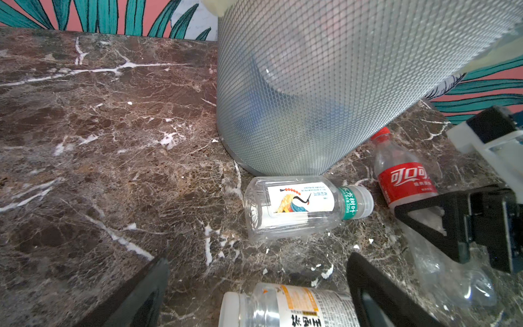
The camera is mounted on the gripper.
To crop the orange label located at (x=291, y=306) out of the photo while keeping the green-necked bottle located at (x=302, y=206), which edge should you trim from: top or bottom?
bottom
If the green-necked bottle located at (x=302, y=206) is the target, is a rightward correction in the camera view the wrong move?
no
